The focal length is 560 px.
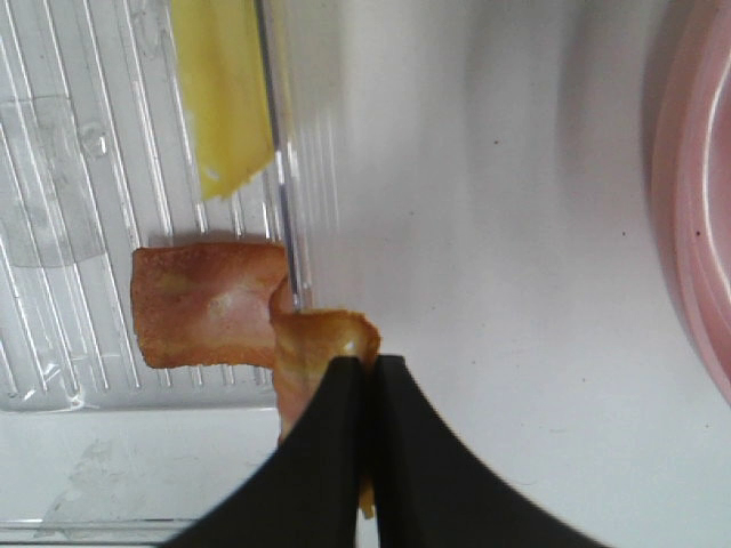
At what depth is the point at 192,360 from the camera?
0.183 m

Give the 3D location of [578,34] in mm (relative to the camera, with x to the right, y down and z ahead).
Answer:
(57, -56, 150)

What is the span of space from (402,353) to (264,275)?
52 mm

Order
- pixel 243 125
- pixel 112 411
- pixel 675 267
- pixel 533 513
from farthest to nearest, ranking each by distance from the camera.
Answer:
pixel 112 411 → pixel 675 267 → pixel 243 125 → pixel 533 513

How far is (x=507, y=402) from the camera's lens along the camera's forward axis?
0.191 metres

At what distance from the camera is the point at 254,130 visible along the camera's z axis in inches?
3.79

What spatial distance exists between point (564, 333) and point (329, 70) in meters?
0.109

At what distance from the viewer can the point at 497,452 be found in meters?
0.198

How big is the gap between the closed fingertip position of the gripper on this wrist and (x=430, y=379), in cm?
7.3

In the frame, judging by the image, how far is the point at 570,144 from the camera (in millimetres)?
160

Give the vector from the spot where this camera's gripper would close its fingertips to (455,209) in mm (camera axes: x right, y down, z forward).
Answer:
(28, -43, 48)

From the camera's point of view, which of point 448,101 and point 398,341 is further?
point 398,341

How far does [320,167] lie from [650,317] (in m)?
0.112

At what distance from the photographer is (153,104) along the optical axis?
0.161 m

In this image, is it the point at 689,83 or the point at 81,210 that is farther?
the point at 81,210

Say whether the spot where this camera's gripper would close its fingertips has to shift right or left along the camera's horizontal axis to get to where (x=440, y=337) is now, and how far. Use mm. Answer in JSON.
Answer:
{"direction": "right", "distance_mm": 25}

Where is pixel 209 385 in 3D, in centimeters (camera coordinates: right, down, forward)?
(-5.3, 4.7, 19.3)

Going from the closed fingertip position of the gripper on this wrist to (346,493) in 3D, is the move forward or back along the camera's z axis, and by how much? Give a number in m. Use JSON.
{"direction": "back", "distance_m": 0.050}

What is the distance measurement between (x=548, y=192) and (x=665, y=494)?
0.121 metres

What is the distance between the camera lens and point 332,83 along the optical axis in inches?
6.20

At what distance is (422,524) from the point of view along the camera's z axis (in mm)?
62

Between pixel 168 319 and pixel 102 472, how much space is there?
0.050 meters

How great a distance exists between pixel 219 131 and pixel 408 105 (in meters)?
0.084

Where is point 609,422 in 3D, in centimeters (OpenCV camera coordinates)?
(8.3, 5.9, 19.1)

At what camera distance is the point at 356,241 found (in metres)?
0.173

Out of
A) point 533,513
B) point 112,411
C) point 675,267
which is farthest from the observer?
point 112,411
